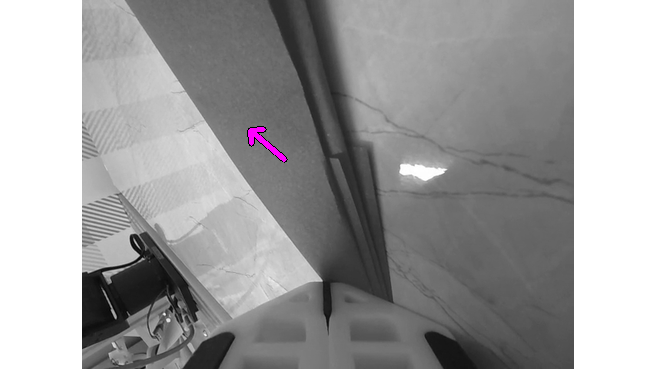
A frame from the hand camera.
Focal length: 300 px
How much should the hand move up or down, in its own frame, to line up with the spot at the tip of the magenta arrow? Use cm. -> 4.9 cm up
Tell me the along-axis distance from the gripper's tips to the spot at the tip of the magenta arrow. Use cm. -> 1.4 cm
